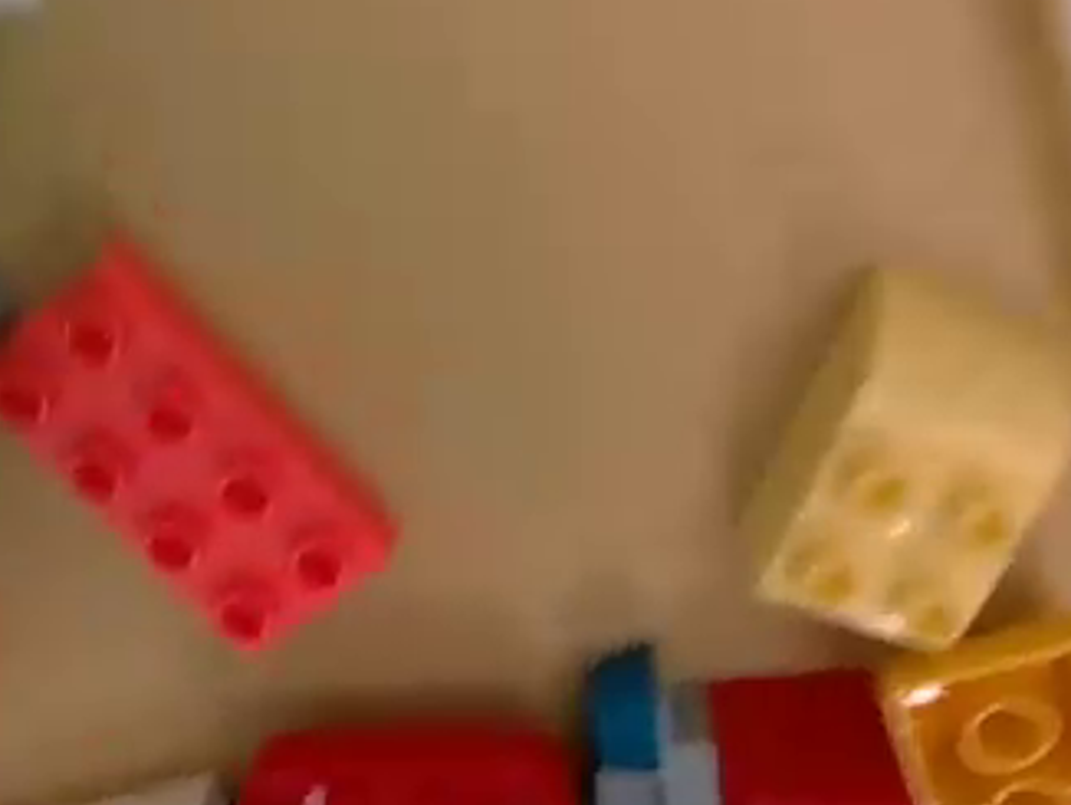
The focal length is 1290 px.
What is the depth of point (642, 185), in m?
0.186
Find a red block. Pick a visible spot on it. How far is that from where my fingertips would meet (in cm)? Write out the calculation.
Where the fingertips would meet: at (557, 747), depth ≈ 9.5 cm
Red block: at (185, 441), depth ≈ 19.3 cm
Ahead = object depth − fingertip depth = 19.3 − 9.5 = 9.8 cm
Right of the fingertips ≈ -5.5 cm
Down from the fingertips ≈ -1.0 cm
Distance = √(ahead² + right² + down²) = √(9.8² + (-5.5)² + (-1.0)²) = 11.3 cm
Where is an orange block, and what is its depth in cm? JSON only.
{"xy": [1020, 793], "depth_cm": 20.1}
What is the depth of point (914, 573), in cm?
18.4
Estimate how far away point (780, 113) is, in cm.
18.0
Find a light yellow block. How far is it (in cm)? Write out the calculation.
Pixel: (914, 461)
Edge pixels: (835, 623), (994, 309)
Size in the image = √((994 − 835)² + (623 − 309)²) = 352 px
Physical size ≈ 5.1 cm
Depth = focal length × physical size ÷ size in the image = 1290 × 5.1 ÷ 352 = 18.7 cm
